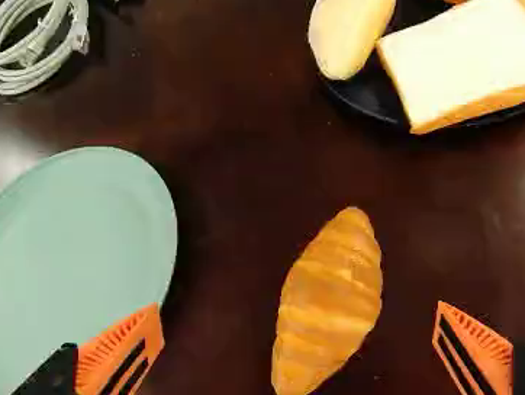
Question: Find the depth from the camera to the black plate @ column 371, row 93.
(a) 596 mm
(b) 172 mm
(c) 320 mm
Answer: c

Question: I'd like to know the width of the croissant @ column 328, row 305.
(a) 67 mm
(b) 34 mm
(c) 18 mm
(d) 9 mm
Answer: a

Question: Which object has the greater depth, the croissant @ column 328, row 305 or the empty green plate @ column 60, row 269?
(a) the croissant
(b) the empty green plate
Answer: b

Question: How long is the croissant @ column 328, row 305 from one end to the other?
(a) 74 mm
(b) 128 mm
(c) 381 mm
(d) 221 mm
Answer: b

